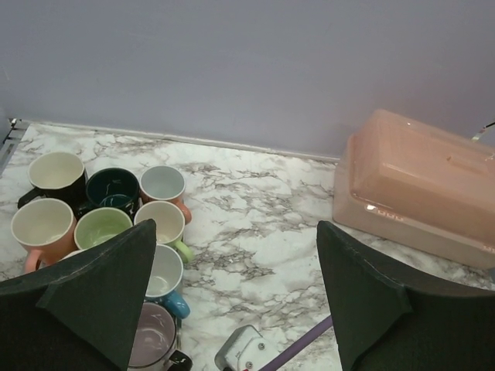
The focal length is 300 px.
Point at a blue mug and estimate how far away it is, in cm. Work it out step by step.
Position in the image: (167, 270)
Edges: (166, 308), (178, 255)
Apparent size = √((178 - 166)² + (308 - 255)²) = 54 px
Actual size ≈ 8.0 cm
Depth = focal length · actual size / apparent size = 300 · 8.0 / 54 = 44.4 cm
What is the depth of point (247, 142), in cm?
80.1
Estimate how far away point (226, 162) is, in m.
0.75
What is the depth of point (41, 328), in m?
0.07
